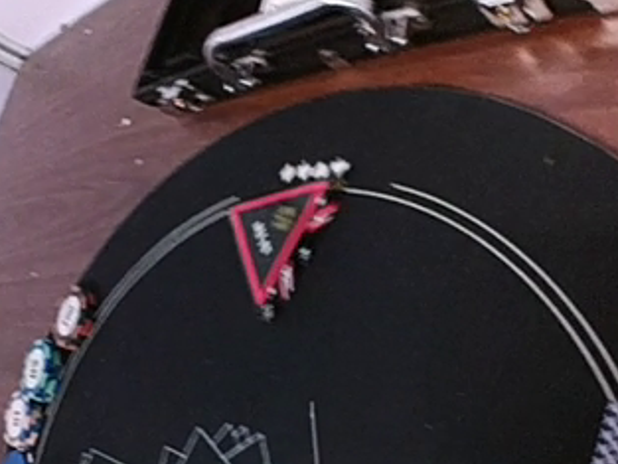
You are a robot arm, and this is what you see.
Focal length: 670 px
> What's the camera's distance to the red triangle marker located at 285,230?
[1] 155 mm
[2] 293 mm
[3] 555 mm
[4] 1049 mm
[2] 293 mm
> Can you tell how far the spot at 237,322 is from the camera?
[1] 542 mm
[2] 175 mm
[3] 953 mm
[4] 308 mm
[4] 308 mm
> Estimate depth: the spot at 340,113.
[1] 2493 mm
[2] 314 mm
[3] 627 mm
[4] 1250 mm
[2] 314 mm
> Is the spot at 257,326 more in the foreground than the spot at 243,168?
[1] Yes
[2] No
[1] Yes
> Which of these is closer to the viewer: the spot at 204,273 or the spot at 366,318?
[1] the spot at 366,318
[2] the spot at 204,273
[1] the spot at 366,318
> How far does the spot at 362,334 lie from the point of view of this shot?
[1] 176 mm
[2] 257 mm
[2] 257 mm
